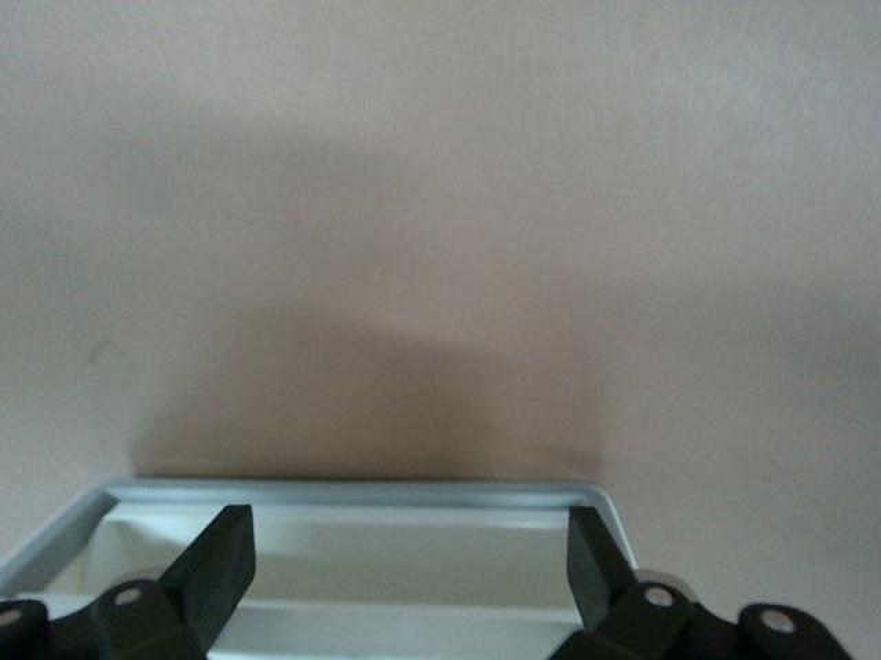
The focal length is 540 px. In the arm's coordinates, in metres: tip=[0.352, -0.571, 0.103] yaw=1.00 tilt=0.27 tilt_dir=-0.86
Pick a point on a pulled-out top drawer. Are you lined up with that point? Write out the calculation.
Pulled-out top drawer: at (357, 492)
Where the gripper would land: (441, 384)
Error right in the image ≈ -0.045 m
Error up in the image ≈ -0.058 m
Image right, in the arm's axes = (cos(yaw), sin(yaw)) = (cos(1.00), sin(1.00)) = (0.540, 0.841)
Image up, in the arm's axes = (-sin(yaw), cos(yaw)) = (-0.841, 0.540)
Move = error right * image right + error up * image up = -0.045 * (0.540, 0.841) + (-0.058) * (-0.841, 0.540) = (0.024, -0.069) m
Target = tip + move = (0.352, -0.571) + (0.024, -0.069) = (0.376, -0.640) m
Length of the move = sqrt(0.024^2 + (-0.069)^2) = 0.073 m
Lined up (within 0.02 m)? 0.073 >= 0.02, so no
